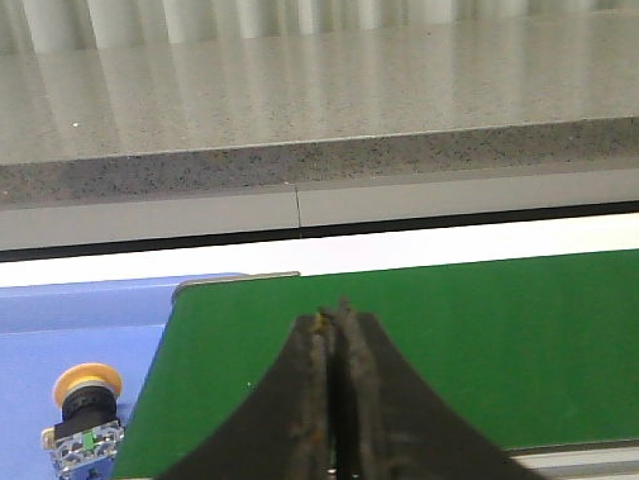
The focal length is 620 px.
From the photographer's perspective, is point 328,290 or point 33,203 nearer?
point 328,290

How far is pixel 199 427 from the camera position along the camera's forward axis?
280 mm

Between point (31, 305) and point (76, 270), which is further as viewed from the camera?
point (76, 270)

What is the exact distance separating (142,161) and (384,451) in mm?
513

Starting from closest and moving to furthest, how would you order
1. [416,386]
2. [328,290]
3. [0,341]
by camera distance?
1. [416,386]
2. [328,290]
3. [0,341]

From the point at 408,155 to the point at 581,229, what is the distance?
164 mm

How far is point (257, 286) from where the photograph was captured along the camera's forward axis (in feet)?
1.235

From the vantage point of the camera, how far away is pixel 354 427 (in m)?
0.090

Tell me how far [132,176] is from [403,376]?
1.659 ft

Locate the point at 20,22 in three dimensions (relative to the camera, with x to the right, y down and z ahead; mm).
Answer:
(-471, -344, 982)

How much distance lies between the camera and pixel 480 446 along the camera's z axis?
0.241 ft

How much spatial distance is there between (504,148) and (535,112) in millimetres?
50

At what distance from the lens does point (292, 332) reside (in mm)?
111

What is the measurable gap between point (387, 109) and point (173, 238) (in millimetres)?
242

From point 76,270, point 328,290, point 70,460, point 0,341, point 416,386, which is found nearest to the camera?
point 416,386

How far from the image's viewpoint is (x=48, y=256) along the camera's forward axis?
23.66 inches

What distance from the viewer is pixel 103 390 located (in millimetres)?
366

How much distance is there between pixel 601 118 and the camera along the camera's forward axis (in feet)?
1.758

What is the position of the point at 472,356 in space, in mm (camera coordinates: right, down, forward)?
(74, 56, 303)

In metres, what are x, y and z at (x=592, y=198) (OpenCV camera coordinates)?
(0.256, -0.039, 0.579)

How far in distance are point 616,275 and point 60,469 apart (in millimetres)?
317

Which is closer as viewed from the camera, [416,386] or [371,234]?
[416,386]

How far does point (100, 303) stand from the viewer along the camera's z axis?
46.8 cm
